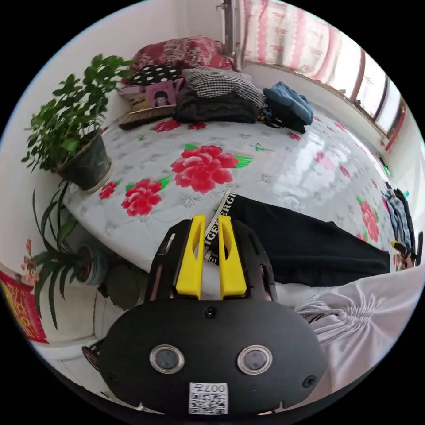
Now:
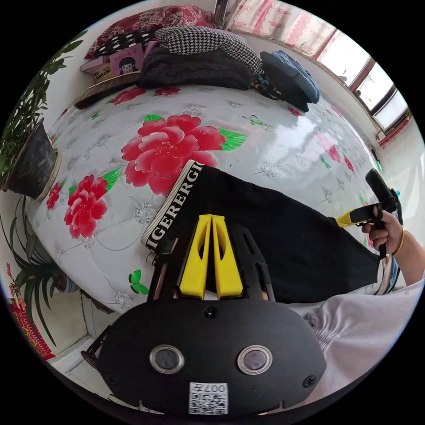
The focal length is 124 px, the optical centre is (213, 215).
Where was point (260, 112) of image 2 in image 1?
[264, 140]
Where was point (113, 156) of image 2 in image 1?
[165, 168]
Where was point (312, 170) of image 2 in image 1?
[303, 178]
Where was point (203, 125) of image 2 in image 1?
[224, 153]
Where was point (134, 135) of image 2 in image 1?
[179, 156]
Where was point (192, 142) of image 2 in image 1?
[217, 163]
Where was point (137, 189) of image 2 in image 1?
[183, 189]
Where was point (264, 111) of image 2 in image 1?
[266, 139]
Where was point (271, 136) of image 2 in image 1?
[271, 157]
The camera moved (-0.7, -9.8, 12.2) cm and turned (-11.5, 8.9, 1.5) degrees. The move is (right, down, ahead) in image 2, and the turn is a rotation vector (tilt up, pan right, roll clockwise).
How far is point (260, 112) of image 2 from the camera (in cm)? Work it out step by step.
Same point in image 1: (264, 140)
Lens distortion: too large to triangulate
Depth by eye ≈ 30.8 cm
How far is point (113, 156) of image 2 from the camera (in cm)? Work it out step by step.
Same point in image 1: (165, 168)
Lens distortion: too large to triangulate
Depth by eye ≈ 21.0 cm
